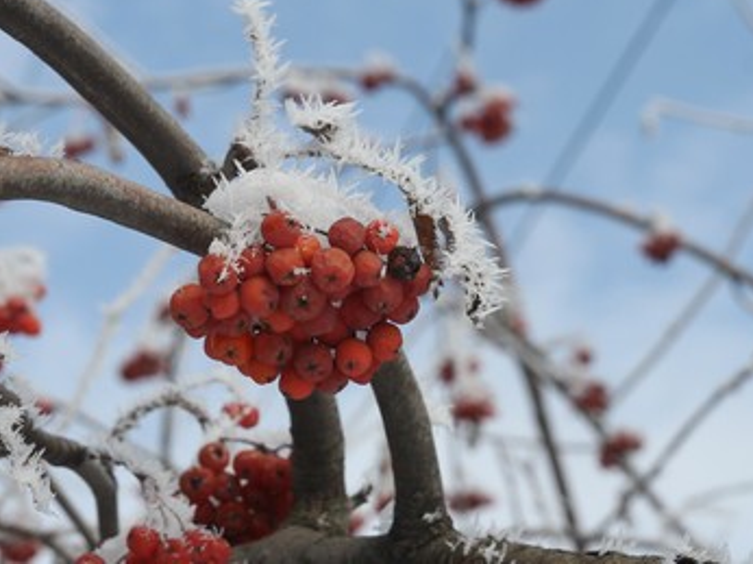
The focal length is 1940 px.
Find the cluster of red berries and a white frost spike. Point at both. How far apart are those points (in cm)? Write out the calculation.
Cluster of red berries: at (305, 303), depth ≈ 42.7 cm
White frost spike: at (262, 81), depth ≈ 45.2 cm
Offset in the image plane ≈ 5.1 cm
Depth offset = 45.2 − 42.7 = 2.5 cm
Total distance = √(offset in the image plane² + depth offset²) = √(5.1² + 2.5²) = 5.7 cm
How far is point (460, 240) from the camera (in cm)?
43.2
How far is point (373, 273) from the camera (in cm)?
42.4
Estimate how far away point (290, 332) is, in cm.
44.0
